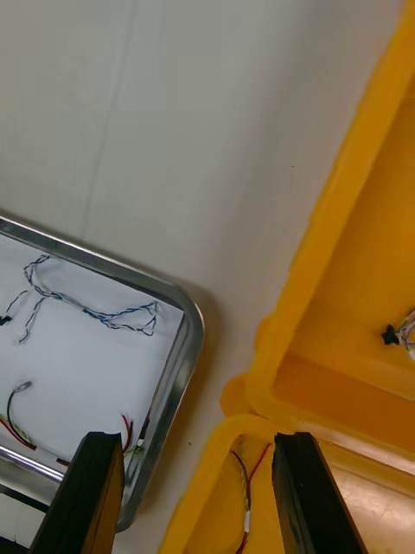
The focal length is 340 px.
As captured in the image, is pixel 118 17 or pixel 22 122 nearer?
pixel 118 17

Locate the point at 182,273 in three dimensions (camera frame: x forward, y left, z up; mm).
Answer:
(272, 14, 2)

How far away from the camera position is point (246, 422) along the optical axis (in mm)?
217

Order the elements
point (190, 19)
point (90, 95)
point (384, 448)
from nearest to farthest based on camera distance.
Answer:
point (384, 448) < point (190, 19) < point (90, 95)

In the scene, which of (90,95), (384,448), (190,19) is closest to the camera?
(384,448)

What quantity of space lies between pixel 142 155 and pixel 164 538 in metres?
0.288

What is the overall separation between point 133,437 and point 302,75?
323 millimetres

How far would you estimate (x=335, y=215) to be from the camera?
179mm

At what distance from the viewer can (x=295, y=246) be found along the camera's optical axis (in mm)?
253

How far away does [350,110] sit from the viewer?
22.7 centimetres

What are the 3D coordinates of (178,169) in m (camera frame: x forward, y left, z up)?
(0.253, 0.016, 0.080)

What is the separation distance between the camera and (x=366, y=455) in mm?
210

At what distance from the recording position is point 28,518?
366 millimetres

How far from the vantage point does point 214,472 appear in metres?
0.230

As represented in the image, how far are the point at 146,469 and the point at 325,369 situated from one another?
170 mm

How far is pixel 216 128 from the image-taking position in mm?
242

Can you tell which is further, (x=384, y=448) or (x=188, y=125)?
(x=188, y=125)

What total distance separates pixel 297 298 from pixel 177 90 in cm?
16.7

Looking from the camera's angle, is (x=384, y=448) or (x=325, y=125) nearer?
(x=384, y=448)

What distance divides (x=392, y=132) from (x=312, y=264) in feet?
0.383

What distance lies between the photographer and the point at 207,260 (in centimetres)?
26.6

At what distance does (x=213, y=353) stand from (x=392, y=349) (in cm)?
13.8

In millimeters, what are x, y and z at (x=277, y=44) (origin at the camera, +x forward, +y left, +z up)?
(224, -51, 154)
